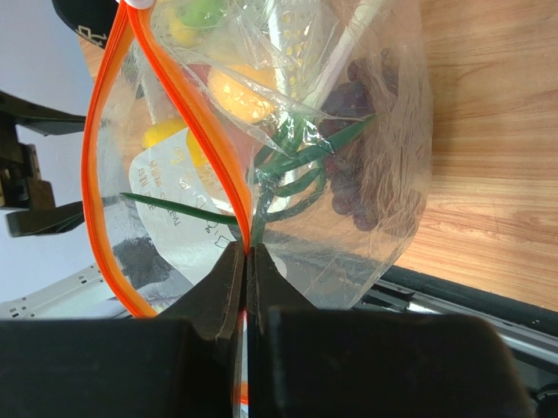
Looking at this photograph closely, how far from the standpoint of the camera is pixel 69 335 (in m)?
0.032

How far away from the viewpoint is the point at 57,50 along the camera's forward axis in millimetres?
758

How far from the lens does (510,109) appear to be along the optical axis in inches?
10.68

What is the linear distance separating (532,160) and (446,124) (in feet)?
0.209

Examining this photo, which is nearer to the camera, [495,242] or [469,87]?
[469,87]

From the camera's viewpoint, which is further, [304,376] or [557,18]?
[557,18]

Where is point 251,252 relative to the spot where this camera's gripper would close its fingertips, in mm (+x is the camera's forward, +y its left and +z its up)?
(-19, -5, 1)

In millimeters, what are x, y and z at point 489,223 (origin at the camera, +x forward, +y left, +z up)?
(314, -167, -12)

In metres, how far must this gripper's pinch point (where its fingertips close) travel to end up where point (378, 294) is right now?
0.321

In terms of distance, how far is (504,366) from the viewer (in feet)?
0.108

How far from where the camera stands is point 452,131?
30.5cm

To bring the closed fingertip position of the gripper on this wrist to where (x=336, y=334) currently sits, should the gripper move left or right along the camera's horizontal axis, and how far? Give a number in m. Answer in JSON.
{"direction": "right", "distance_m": 0.020}

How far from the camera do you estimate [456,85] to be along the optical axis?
0.289 m

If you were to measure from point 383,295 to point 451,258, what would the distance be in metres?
0.103

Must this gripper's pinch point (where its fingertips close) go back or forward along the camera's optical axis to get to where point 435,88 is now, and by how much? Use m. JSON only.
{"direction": "forward", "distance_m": 0.151}

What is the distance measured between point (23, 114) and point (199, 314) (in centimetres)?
35.1

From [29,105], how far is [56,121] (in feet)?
0.096

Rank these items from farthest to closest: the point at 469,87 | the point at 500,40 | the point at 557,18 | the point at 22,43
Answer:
1. the point at 22,43
2. the point at 469,87
3. the point at 500,40
4. the point at 557,18

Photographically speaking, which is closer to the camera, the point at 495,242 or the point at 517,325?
the point at 495,242

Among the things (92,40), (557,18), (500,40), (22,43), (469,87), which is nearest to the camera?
(557,18)

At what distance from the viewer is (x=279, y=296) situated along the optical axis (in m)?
0.092

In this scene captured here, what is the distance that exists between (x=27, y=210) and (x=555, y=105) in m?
0.409

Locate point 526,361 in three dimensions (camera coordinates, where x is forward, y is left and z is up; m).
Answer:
(0.331, -0.206, -0.127)

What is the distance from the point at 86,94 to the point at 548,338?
903 millimetres

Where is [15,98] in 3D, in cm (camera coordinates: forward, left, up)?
(32.3, 24.4, 10.3)

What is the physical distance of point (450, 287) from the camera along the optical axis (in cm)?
37.6

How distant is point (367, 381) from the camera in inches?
1.23
